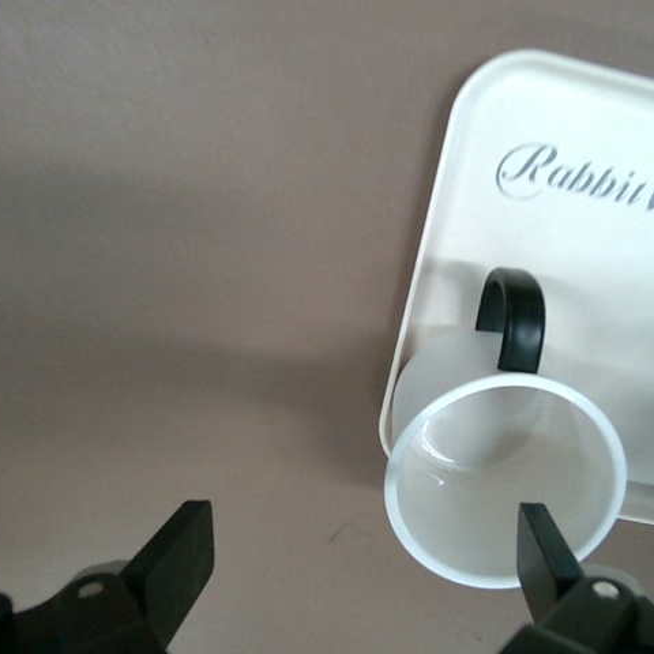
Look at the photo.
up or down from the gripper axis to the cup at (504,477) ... down
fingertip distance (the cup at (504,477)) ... 140mm
